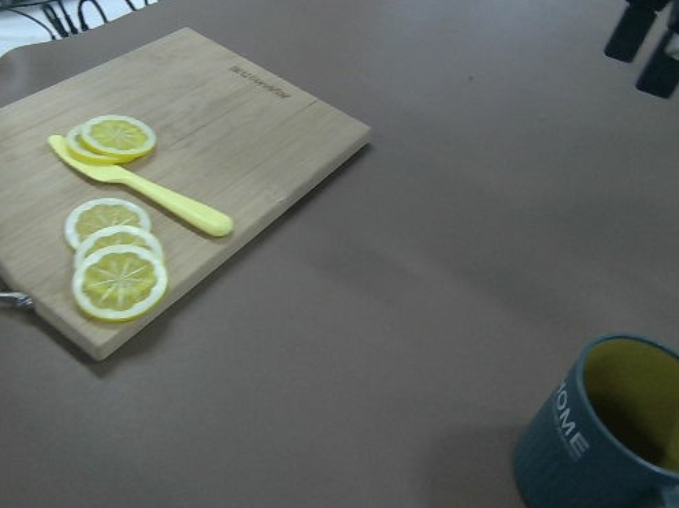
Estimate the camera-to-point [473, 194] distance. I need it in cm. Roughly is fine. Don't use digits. Fifty-nine centimetres.
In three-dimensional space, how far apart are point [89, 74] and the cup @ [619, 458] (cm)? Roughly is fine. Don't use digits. Fifty-two centimetres.
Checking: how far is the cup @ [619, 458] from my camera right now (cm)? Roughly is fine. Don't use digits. Thirty-two centimetres.
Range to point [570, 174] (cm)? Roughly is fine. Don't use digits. Sixty-four centimetres.
